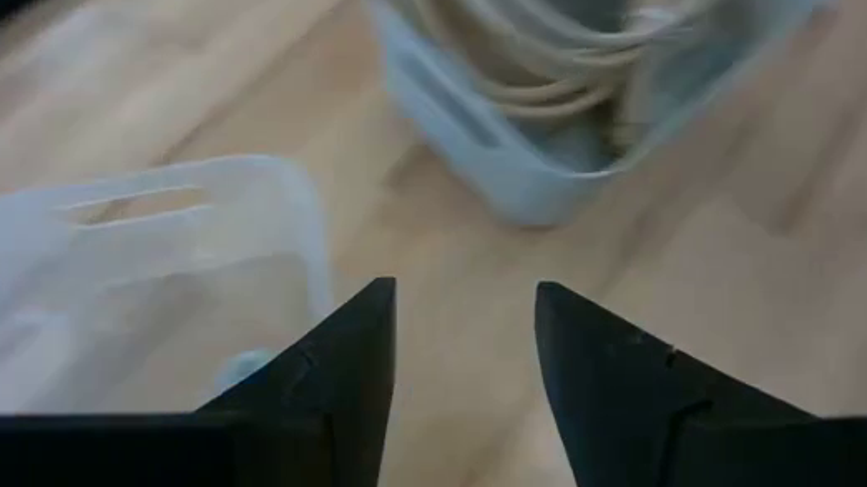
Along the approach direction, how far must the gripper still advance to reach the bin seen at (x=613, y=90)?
About 6.8 inches
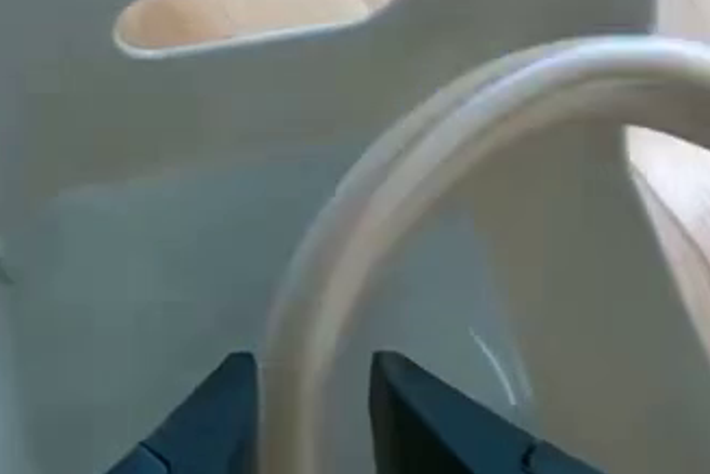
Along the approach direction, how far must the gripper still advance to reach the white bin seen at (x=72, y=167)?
About 2.1 inches
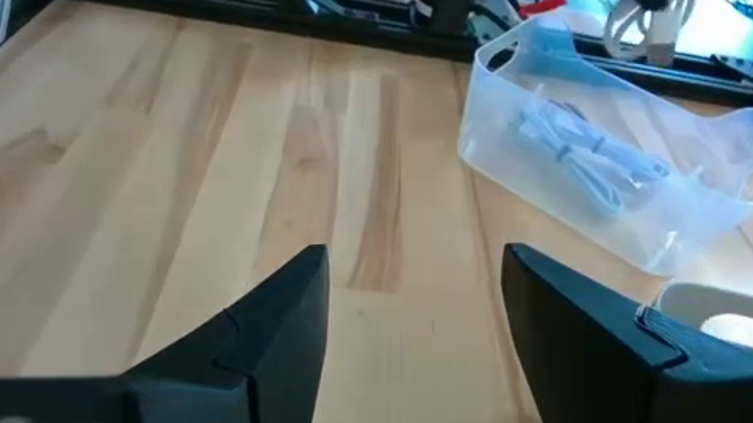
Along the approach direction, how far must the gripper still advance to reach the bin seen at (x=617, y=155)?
About 7.8 inches
